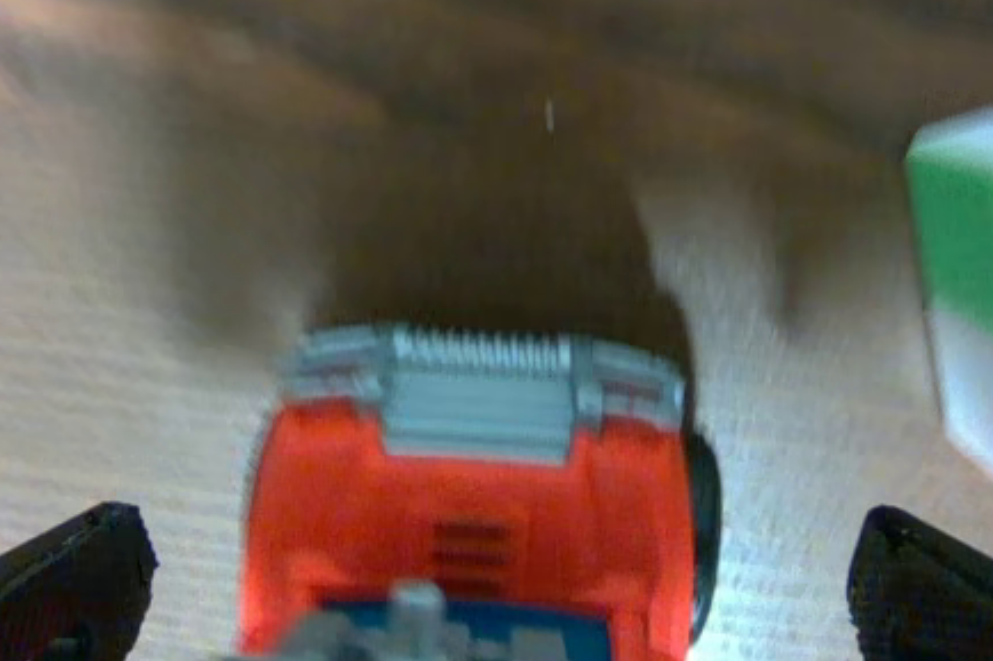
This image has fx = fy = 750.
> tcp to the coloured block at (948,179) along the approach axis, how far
0.025 metres.
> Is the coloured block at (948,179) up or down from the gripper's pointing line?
Up.
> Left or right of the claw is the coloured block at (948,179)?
Right.
